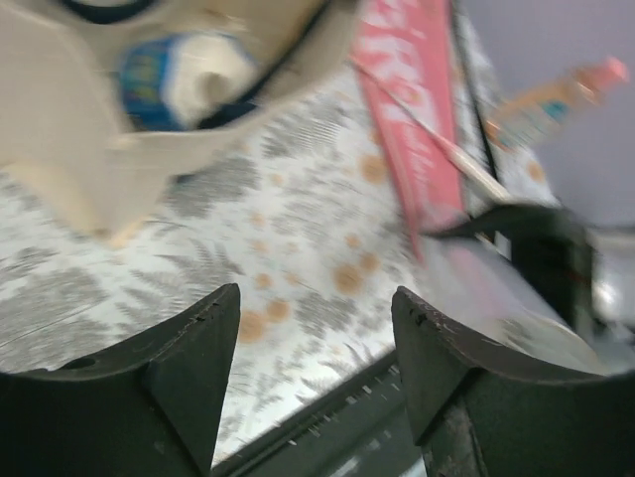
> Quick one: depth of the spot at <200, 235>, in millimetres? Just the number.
450
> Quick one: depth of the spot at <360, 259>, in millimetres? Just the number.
531
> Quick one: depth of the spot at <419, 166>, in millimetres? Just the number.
591
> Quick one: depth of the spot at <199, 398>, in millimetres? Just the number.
100
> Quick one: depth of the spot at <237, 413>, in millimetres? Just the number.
425
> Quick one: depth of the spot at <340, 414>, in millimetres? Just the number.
473
